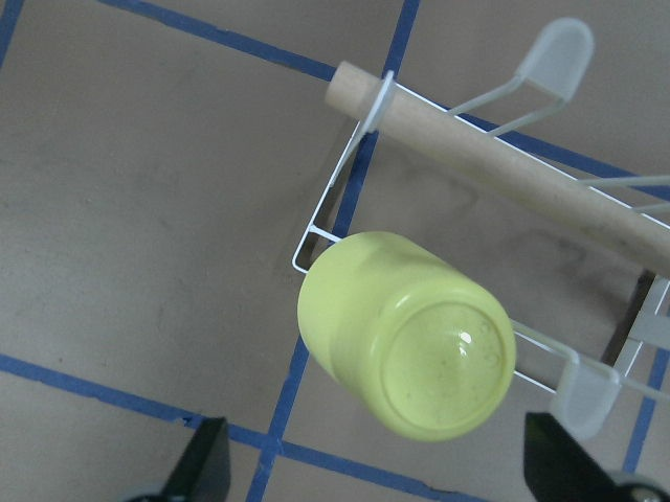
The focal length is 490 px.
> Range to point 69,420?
30.5 centimeters
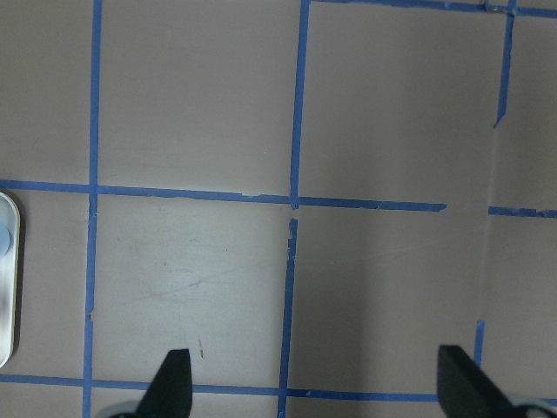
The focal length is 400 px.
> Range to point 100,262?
48.7 centimeters
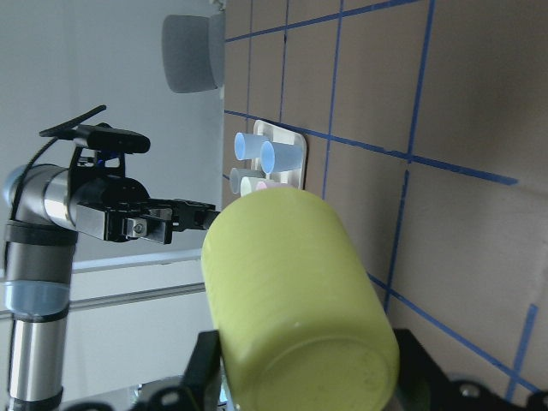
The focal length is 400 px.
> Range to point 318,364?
12.0 centimeters
